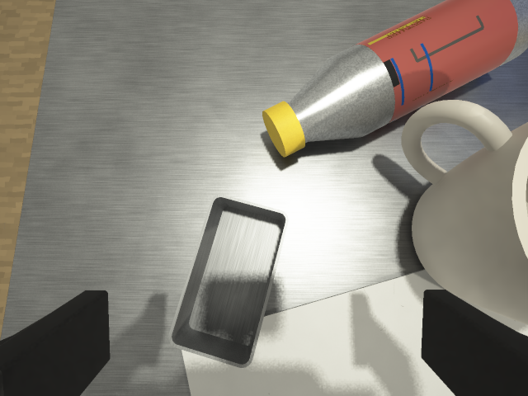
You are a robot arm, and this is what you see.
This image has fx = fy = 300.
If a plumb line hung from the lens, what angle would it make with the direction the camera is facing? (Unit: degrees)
11°

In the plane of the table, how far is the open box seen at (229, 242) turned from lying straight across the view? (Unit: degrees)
75°

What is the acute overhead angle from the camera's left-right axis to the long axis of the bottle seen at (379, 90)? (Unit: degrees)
28°

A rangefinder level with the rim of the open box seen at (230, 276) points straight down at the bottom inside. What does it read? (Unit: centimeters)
3.1 cm

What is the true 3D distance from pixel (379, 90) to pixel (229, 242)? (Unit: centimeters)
12.2 cm

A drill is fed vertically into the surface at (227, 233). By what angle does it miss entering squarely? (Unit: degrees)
0°

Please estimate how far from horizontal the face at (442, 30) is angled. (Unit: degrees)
1°

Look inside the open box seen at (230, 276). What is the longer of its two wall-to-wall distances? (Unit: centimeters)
7.7 cm

